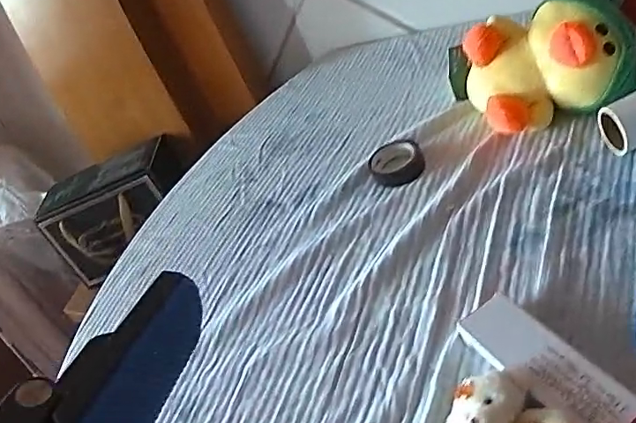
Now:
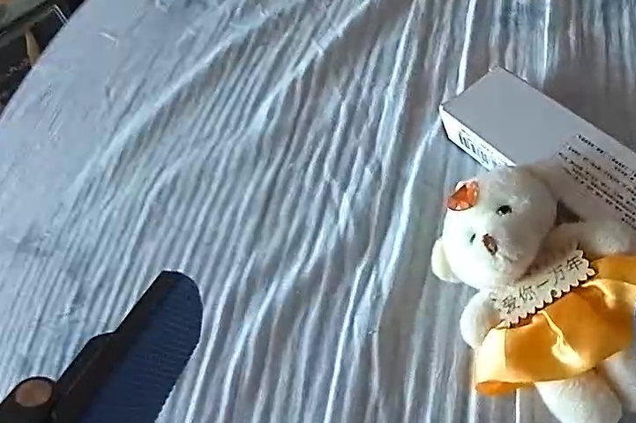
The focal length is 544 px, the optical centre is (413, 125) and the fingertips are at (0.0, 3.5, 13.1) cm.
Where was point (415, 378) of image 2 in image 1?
out of view
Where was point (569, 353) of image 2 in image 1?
out of view
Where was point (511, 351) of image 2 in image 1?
out of view
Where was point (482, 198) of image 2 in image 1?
[475, 393]
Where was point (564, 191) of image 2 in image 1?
[531, 387]
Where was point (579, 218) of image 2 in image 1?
[540, 405]
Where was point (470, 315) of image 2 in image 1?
out of view
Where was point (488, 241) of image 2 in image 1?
[474, 422]
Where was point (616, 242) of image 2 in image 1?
out of view
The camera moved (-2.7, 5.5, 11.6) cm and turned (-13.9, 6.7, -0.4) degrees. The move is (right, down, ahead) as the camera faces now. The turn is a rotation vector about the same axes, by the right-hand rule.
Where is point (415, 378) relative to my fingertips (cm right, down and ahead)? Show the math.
Match in image 1: out of view, so can't triangulate
Depth by eye ≈ 19.9 cm
Right of the camera ≈ 0.1 cm
Down from the camera ≈ 10.1 cm
From the fingertips = (right, down, depth) − fingertips = (0.1, 10.1, 19.9) − (0.0, 3.5, 13.1) = (0.1, 6.6, 6.8) cm
Between the fingers? no
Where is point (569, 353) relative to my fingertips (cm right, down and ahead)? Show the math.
Match in image 1: out of view, so can't triangulate
Depth by eye ≈ 16.6 cm
Right of the camera ≈ 5.2 cm
Down from the camera ≈ 7.7 cm
From the fingertips = (right, down, depth) − fingertips = (5.2, 7.7, 16.6) − (0.0, 3.5, 13.1) = (5.2, 4.2, 3.5) cm
Between the fingers? no
